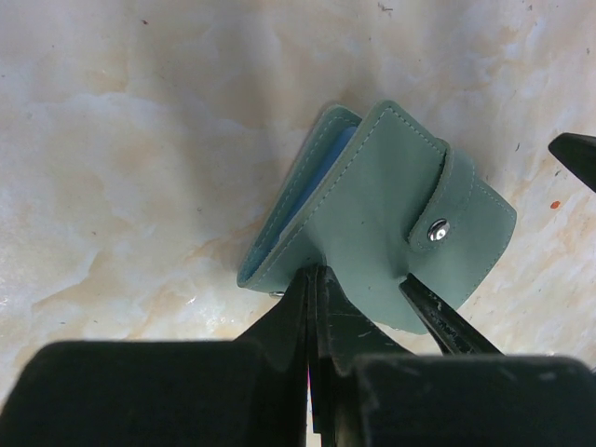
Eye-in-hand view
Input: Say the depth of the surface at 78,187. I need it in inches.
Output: Roughly 4.6 inches.
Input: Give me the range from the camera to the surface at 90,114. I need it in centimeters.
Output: Roughly 10.9 centimeters.
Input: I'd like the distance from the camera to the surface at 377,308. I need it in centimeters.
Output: Roughly 16.6 centimeters.
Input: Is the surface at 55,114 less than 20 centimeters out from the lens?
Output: Yes.
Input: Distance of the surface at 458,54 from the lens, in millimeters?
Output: Roughly 148 millimeters.
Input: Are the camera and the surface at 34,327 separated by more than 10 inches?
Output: No.
